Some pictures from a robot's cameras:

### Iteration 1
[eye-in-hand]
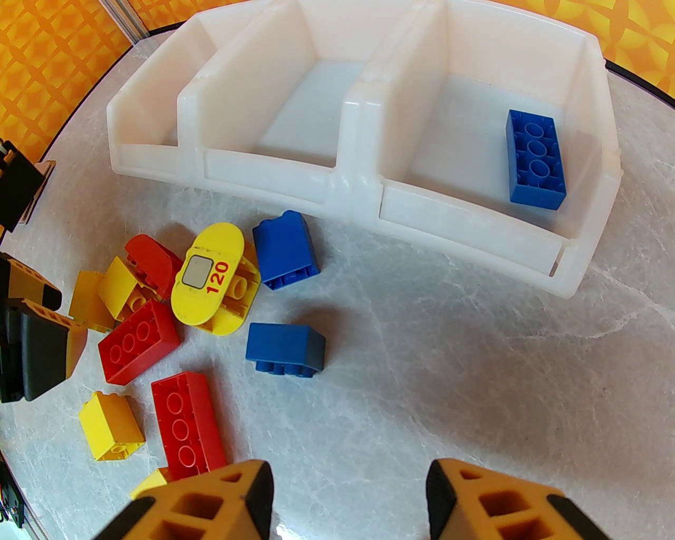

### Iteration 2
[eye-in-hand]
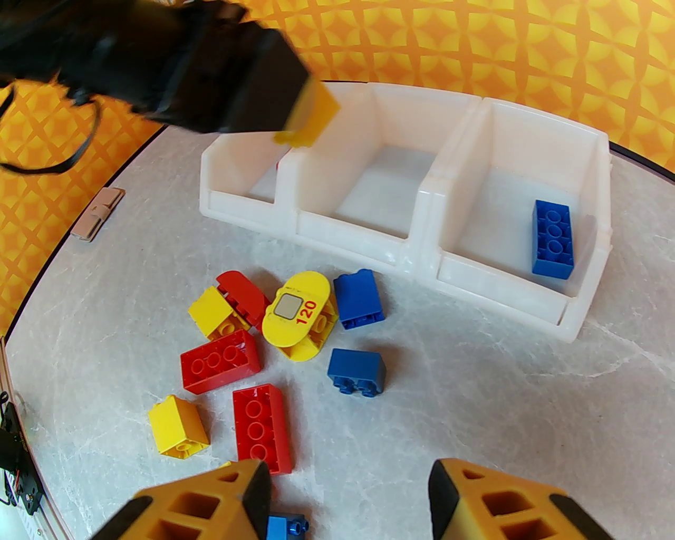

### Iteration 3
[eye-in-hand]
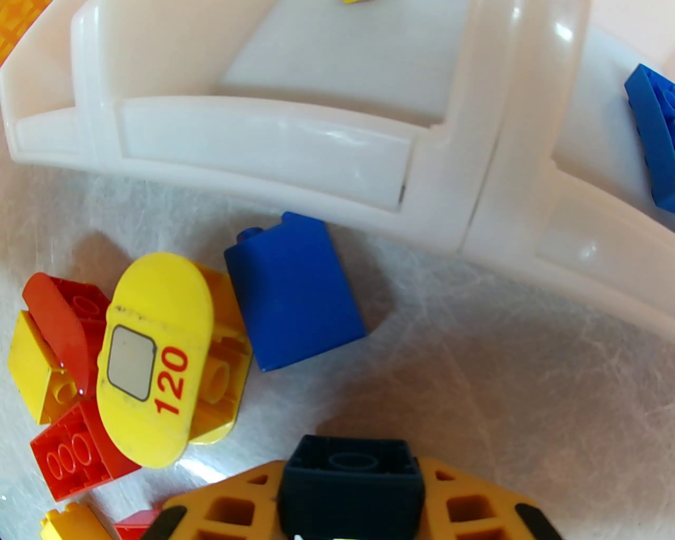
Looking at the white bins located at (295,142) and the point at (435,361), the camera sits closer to the white bins located at (295,142).
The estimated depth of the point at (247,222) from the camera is 4.7 in.
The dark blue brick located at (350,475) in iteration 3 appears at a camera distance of 2.7 in.
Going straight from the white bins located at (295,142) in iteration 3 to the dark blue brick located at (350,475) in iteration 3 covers 2.9 in.
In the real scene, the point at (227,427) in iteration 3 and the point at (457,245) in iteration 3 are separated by 3.6 in, point to point.
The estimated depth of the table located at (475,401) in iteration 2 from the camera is 8.5 in.
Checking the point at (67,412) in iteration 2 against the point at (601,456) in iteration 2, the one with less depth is the point at (601,456) in iteration 2.
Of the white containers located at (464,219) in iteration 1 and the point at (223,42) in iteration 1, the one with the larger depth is the point at (223,42) in iteration 1.
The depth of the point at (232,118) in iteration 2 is 5.5 in.
